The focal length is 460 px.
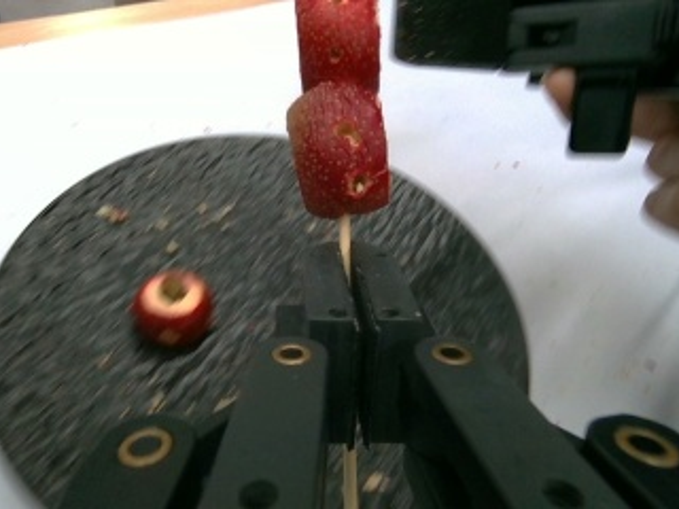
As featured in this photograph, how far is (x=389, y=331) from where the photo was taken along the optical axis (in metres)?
0.077

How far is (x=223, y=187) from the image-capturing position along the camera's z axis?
234mm

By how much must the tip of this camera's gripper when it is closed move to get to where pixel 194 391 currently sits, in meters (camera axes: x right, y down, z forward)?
(-0.051, 0.041, 0.046)

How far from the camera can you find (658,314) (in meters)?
0.250

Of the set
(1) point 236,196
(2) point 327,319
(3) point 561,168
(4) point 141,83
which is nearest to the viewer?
(2) point 327,319

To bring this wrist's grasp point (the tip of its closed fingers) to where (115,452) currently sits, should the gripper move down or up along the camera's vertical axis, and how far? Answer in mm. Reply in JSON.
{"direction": "down", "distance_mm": 17}

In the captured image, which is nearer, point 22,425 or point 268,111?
point 22,425

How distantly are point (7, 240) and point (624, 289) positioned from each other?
0.312 m

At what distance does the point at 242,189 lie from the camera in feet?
0.775

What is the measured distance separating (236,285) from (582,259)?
19.4 centimetres

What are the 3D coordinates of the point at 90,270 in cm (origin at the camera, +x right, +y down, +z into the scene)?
(-10.3, 0.6, 18.0)

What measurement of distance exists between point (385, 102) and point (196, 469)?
13.31 inches

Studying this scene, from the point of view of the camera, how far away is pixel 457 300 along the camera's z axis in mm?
208

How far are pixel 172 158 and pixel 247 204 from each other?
0.047m

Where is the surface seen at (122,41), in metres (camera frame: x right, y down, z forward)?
(-0.174, -0.171, 0.352)

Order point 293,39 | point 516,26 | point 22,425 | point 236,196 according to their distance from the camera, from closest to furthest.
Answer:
point 22,425
point 516,26
point 236,196
point 293,39

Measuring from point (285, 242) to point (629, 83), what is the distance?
14.4 centimetres

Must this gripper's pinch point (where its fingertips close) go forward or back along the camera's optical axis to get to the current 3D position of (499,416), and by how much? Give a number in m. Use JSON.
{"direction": "back", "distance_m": 0.055}

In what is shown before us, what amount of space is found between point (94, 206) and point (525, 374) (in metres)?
0.194

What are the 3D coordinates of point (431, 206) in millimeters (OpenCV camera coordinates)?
(46, -24, 241)

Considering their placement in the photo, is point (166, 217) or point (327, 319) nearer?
point (327, 319)

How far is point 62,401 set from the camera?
14.1 centimetres

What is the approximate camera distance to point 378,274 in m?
0.089

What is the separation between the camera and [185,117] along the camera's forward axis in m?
0.295

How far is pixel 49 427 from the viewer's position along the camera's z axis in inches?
5.25

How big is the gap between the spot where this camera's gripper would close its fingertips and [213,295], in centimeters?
9.5
